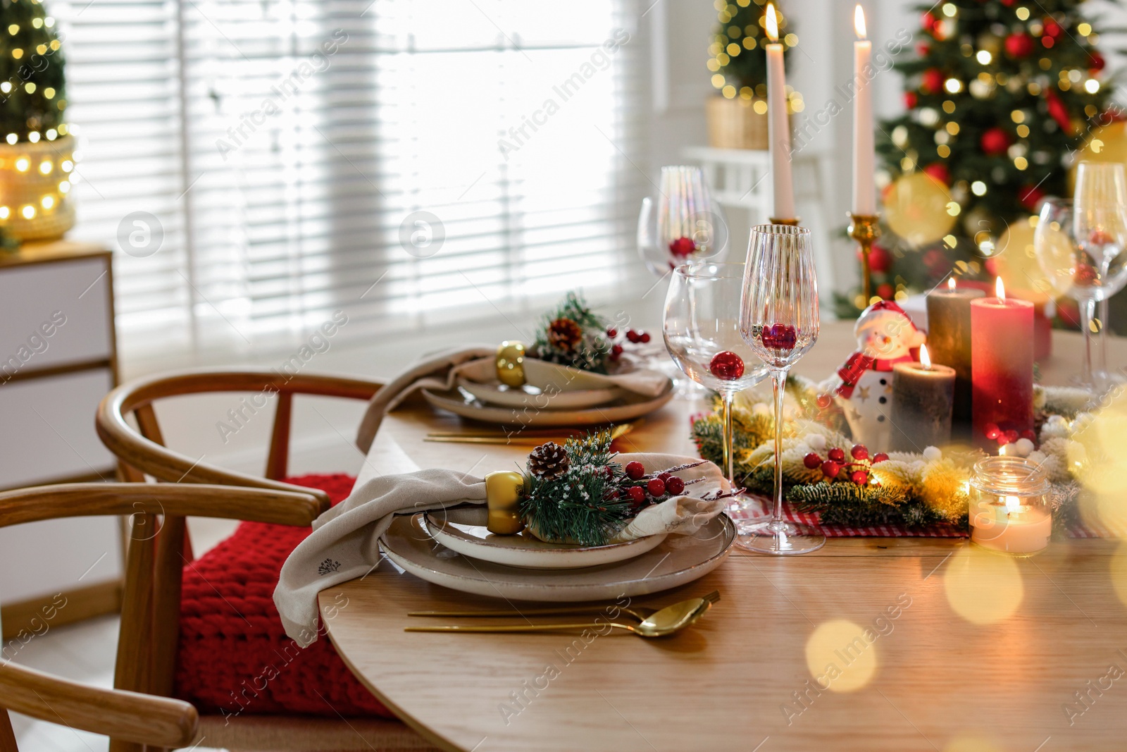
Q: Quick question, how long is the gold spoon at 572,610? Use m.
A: 0.22 metres
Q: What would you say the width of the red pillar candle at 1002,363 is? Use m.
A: 0.05 metres
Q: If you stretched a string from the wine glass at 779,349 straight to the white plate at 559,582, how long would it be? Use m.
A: 0.25 metres
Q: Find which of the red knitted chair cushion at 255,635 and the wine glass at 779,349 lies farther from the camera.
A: the red knitted chair cushion
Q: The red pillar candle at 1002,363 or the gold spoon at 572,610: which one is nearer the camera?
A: the gold spoon
